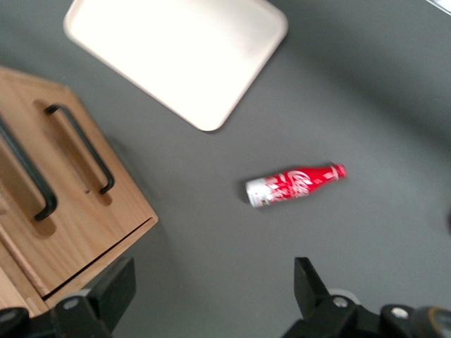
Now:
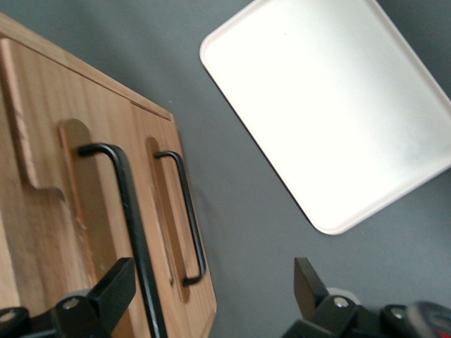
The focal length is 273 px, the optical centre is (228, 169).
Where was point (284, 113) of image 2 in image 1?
[147, 52]
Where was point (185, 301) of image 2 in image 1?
[108, 204]
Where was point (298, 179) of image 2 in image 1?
[177, 99]
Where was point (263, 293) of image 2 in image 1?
[186, 194]
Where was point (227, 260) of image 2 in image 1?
[152, 181]
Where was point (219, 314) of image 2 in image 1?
[162, 223]
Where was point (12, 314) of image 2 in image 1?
on the gripper
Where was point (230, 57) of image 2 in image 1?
[92, 25]
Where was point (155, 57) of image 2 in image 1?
[37, 46]
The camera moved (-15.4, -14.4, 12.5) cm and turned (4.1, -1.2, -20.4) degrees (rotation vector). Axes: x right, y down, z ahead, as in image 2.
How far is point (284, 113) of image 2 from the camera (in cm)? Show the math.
Match in image 1: (147, 52)
Lens distortion: small
Corrected for the turn = (147, 52) rotated by (-4.1, 1.2, 20.4) degrees = (196, 56)
Shift in x = 196 − 284 = -88 px
Pixels from centre = 196 − 228 = -32 px
Depth = (focal length × move right − pixels from centre × move ahead) ÷ shift = (273 × (-15.4) − (-32) × 12.5) ÷ (-88) = (-4204.2 − (-400)) ÷ (-88) = -3804.2 ÷ (-88) = 43.2 cm
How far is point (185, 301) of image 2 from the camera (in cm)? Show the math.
Match in image 1: (108, 204)
Lens distortion: small
Corrected for the turn = (108, 204) rotated by (-4.1, 1.2, 20.4) degrees = (106, 180)
Shift in y = 180 − 301 = -121 px
Pixels from centre = 180 − 169 = 11 px
Depth = (focal length × move down − pixels from centre × move ahead) ÷ shift = (273 × (-14.4) − 11 × 12.5) ÷ (-121) = (-3931.2 − 137.5) ÷ (-121) = -4068.7 ÷ (-121) = 33.6 cm
